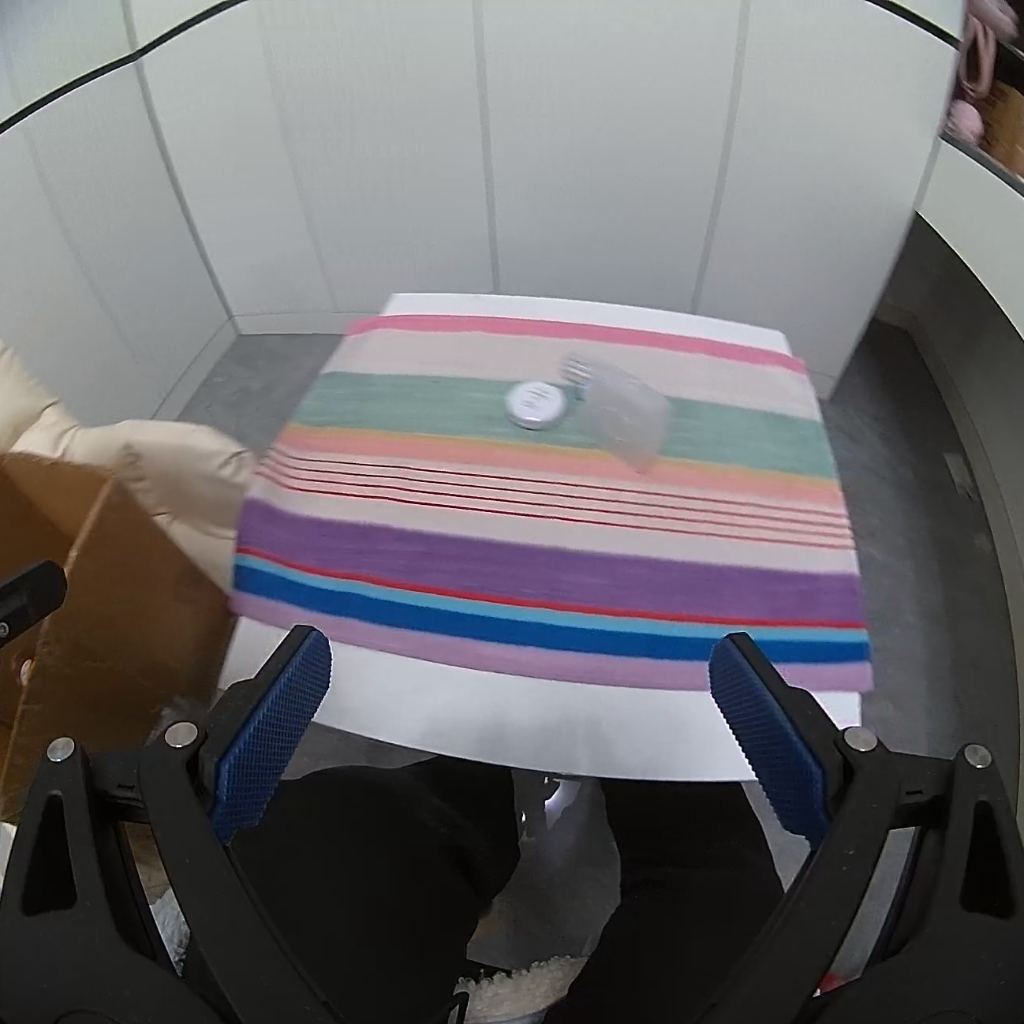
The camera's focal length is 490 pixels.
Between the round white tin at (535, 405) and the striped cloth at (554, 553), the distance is 15.7 centimetres.
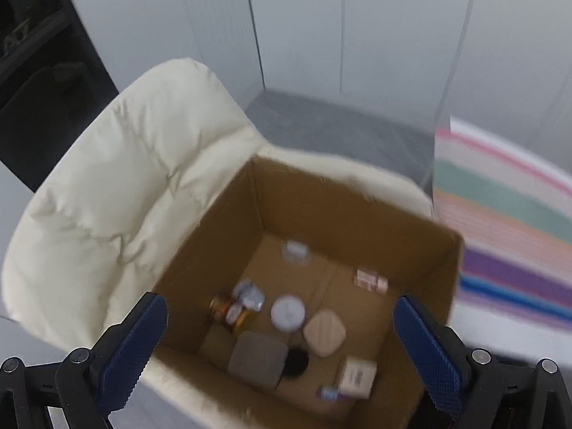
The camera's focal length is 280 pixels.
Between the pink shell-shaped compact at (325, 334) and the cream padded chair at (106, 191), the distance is 40.2 centimetres.
